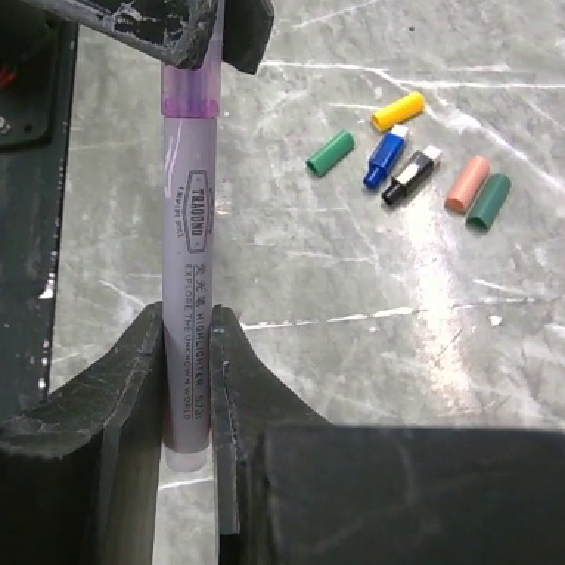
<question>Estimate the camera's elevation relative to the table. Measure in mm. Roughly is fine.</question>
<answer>Roughly 317 mm</answer>
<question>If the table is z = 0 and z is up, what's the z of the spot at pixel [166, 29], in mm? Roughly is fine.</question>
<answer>Roughly 238 mm</answer>
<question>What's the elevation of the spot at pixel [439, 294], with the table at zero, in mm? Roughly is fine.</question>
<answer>Roughly 0 mm</answer>
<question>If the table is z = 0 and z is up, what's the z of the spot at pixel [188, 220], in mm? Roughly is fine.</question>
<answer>Roughly 214 mm</answer>
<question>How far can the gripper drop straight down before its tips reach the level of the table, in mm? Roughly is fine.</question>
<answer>Roughly 178 mm</answer>
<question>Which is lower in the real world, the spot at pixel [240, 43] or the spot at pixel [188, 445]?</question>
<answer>The spot at pixel [188, 445]</answer>
